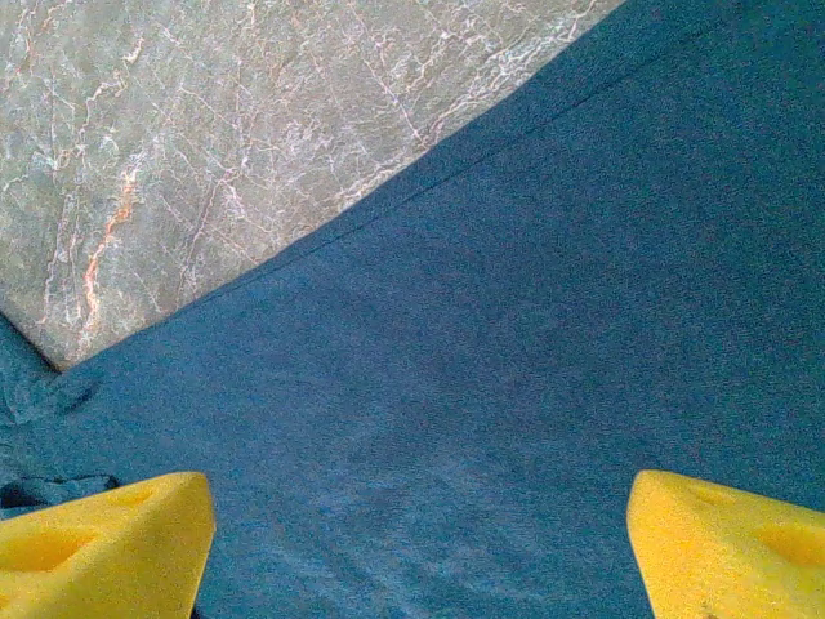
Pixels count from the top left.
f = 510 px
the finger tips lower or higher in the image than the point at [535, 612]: higher
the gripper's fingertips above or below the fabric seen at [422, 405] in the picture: below
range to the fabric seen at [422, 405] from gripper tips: 3 inches
